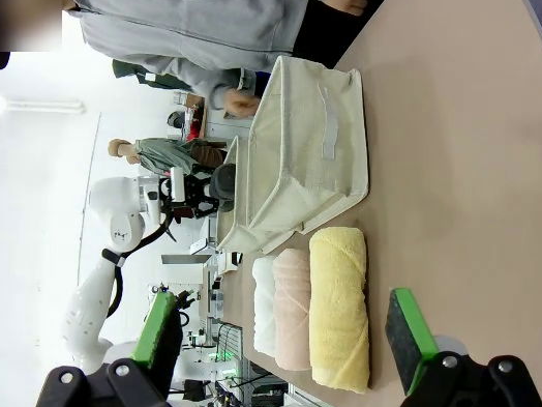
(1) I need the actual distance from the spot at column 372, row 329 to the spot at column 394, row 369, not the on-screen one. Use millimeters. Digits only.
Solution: 69
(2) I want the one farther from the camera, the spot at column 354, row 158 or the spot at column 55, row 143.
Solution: spot at column 55, row 143
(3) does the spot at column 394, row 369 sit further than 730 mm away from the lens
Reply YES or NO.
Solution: NO
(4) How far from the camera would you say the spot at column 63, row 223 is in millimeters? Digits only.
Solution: 5032
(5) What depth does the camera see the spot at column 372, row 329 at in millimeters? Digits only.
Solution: 471
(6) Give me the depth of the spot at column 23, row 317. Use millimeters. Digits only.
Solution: 4416
